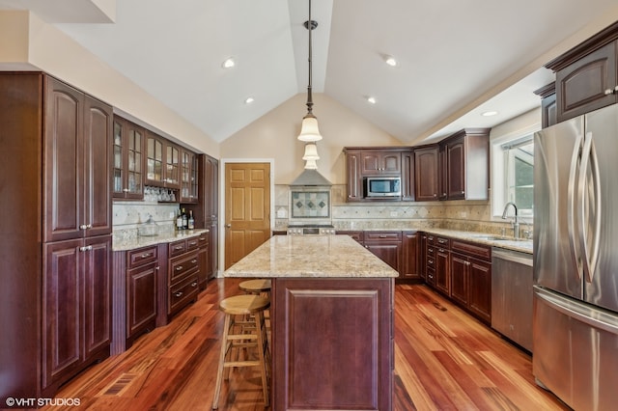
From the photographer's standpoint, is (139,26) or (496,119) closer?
(139,26)

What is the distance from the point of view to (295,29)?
3500mm

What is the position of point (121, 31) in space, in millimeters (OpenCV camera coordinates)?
(-1375, -1276, 2240)

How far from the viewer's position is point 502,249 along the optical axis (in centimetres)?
278

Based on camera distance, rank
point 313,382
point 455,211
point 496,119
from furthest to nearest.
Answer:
point 455,211, point 496,119, point 313,382

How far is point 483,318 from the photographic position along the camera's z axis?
311 cm

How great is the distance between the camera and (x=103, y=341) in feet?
7.84

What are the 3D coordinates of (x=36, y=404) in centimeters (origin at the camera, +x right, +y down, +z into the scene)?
(-164, 120, 183)

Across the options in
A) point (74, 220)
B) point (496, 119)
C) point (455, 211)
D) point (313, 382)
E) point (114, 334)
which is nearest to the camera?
point (313, 382)

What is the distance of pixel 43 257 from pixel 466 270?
3.73m

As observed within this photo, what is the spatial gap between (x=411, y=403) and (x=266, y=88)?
419 centimetres

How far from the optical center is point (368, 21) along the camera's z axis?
9.66 ft

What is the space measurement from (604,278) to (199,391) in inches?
96.4

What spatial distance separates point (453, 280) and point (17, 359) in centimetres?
401

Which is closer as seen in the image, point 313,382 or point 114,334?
point 313,382

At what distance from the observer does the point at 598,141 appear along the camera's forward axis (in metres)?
1.61

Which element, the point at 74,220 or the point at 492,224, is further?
the point at 492,224

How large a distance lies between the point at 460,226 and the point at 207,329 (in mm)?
3873

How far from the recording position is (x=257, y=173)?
18.2 ft

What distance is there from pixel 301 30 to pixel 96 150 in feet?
8.27

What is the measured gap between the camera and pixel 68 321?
6.66 feet

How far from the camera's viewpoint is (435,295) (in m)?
4.23

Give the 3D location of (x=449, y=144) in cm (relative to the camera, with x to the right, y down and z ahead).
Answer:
(205, -89, 446)
